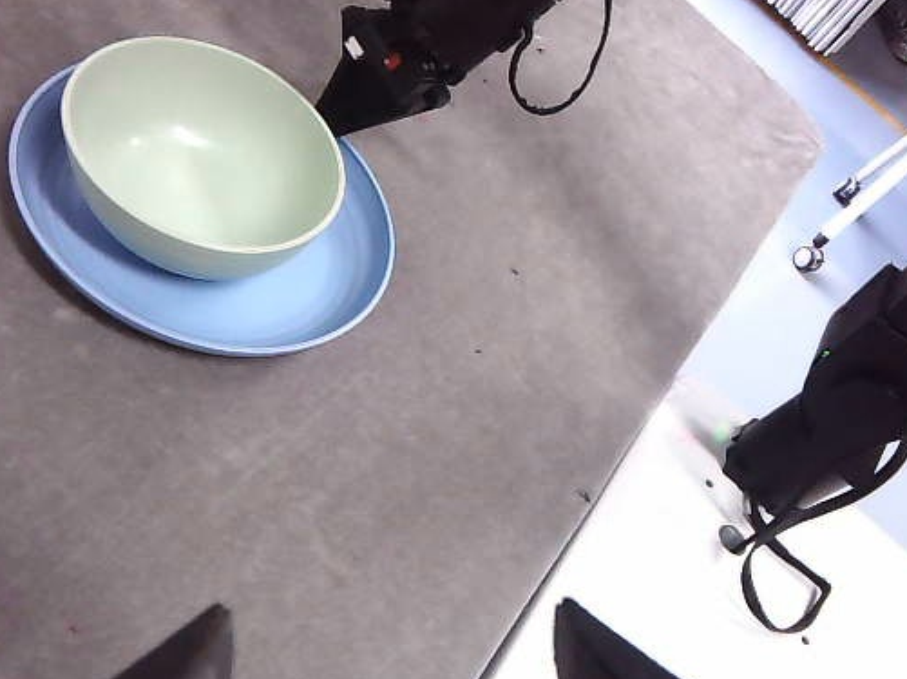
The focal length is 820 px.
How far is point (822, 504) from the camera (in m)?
0.48
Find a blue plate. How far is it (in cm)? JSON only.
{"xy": [299, 305], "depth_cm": 45.1}
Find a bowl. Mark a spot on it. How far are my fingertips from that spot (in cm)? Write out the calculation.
Where the fingertips would meet: pixel (402, 625), depth ≈ 12.3 cm
Bowl: pixel (207, 163), depth ≈ 46.9 cm
Forward = object depth − fingertip depth = 46.9 − 12.3 = 34.6 cm
Right of the fingertips ≈ -10.8 cm
Down from the fingertips ≈ -18.0 cm
Straight-line distance = √(forward² + right² + down²) = √(34.6² + (-10.8)² + (-18.0)²) = 40.5 cm
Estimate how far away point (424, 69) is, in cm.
45.7
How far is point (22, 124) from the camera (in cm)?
40.1
